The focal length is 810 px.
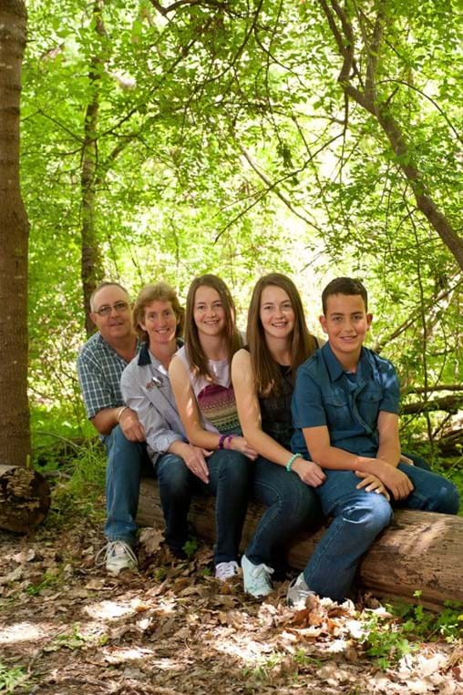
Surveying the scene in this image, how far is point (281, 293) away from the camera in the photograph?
4.21 meters

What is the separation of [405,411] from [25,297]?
10.2 feet

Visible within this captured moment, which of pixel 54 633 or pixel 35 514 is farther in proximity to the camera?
pixel 35 514

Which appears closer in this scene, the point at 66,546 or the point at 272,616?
the point at 272,616

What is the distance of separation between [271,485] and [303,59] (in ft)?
11.9

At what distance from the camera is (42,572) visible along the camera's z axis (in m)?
4.65

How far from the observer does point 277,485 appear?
404 centimetres

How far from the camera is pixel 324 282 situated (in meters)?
12.7

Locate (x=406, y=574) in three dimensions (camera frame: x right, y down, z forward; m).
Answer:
(0.78, 1.01, 3.62)

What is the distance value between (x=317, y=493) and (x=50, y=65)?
546 centimetres

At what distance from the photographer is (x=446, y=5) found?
478 cm

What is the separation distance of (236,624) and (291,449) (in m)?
1.03

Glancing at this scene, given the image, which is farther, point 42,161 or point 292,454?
point 42,161

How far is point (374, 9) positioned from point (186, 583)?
368cm

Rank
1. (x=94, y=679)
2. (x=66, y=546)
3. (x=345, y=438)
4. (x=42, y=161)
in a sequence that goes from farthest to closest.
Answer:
(x=42, y=161) > (x=66, y=546) > (x=345, y=438) > (x=94, y=679)

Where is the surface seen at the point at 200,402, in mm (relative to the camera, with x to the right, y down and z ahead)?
(-176, 306, 4539)

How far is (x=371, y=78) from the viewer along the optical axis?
5332mm

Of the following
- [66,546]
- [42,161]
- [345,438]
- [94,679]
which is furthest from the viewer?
[42,161]

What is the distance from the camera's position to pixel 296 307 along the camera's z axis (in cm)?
421

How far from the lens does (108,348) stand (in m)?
5.30

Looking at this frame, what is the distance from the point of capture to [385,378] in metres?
4.08

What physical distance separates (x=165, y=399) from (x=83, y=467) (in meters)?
1.84

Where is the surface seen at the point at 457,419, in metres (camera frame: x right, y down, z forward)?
(2.06, 0.66, 7.39)
